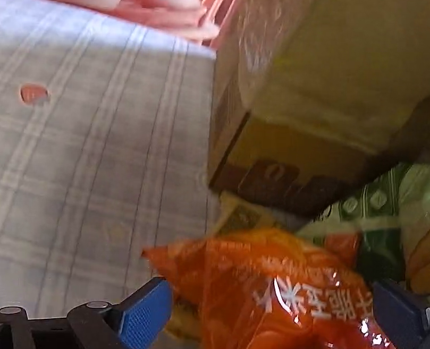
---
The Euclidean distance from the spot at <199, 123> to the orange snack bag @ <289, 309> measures 237 millimetres.
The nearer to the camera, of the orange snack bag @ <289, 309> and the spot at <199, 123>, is the orange snack bag @ <289, 309>.
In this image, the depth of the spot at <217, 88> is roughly 360 millimetres.
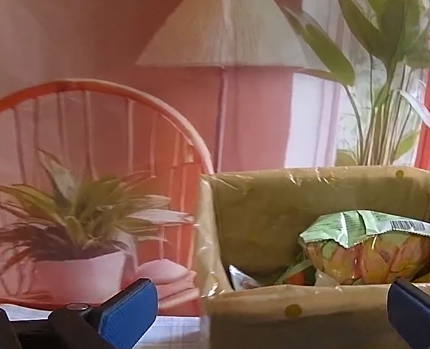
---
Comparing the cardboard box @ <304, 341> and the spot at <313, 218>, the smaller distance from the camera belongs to the cardboard box @ <304, 341>.
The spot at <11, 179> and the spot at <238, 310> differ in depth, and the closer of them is the spot at <238, 310>.
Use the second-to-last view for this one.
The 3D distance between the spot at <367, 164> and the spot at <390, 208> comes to 37 millimetres.
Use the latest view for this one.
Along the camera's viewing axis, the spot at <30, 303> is 545 millimetres out.
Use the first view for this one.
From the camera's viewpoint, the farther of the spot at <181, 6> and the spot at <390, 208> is the spot at <181, 6>.
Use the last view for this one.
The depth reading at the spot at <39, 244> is 517 millimetres.
